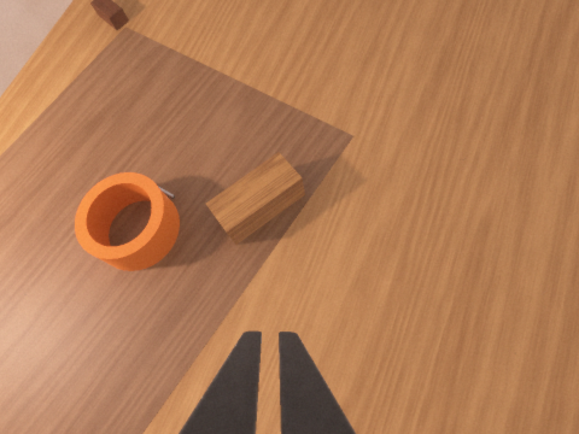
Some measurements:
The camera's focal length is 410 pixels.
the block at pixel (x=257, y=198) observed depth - 43.9 cm.
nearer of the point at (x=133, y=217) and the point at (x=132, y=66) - The point at (x=133, y=217).
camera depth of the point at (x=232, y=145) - 51.9 cm.
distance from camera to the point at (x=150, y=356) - 42.8 cm.
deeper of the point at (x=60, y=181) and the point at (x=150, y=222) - The point at (x=60, y=181).
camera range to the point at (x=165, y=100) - 56.0 cm.
